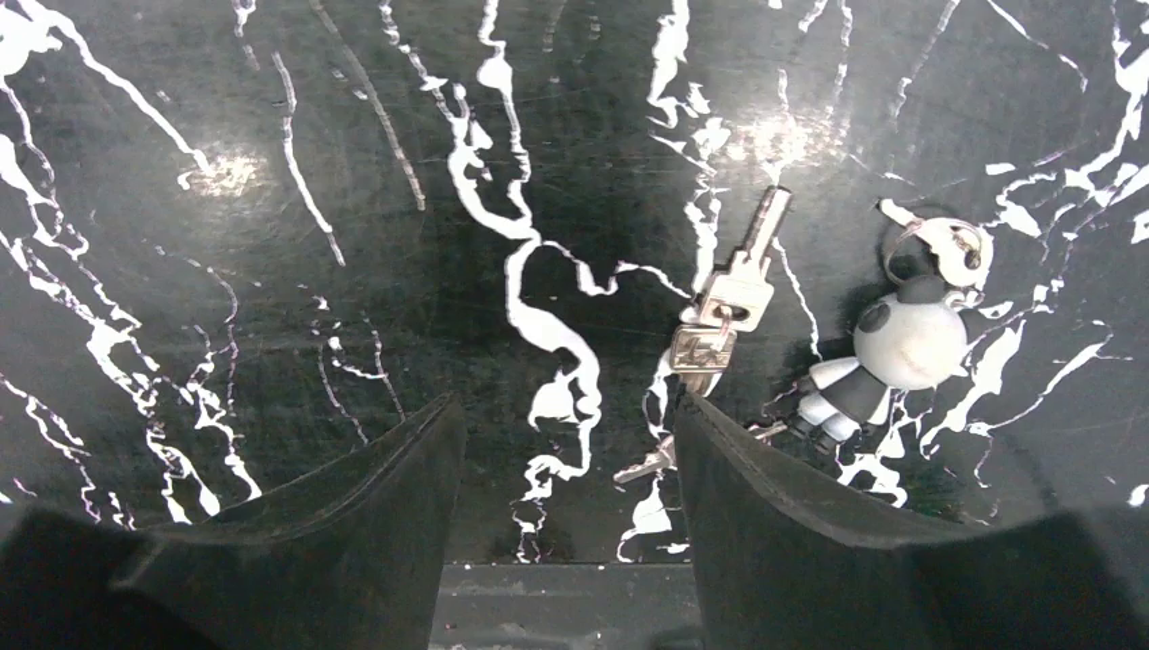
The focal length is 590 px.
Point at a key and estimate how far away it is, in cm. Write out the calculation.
Position in the image: (740, 290)
Opposite edges: (730, 308), (789, 191)
Apparent size = √((789 - 730)² + (308 - 191)²) = 131 px
Real size ≈ 3.5 cm
Distance = focal length × real size / apparent size = 590 × 3.5 / 131 = 15.8 cm
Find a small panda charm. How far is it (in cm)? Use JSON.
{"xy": [915, 332], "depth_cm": 15.3}
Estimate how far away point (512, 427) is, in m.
0.193
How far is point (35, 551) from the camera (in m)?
0.035
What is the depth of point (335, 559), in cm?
6.9
